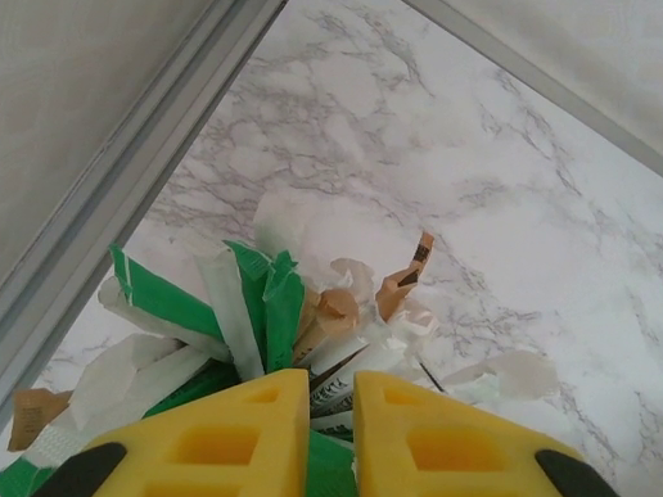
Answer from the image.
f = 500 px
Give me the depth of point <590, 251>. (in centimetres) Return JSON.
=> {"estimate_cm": 41.4}
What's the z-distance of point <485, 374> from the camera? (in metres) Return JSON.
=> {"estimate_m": 0.146}
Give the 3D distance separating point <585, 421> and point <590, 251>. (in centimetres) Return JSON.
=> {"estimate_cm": 13.5}
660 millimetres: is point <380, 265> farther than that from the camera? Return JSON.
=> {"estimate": false}
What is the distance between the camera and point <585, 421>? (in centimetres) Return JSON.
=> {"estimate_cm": 39.0}
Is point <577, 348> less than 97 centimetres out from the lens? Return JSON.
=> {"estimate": true}
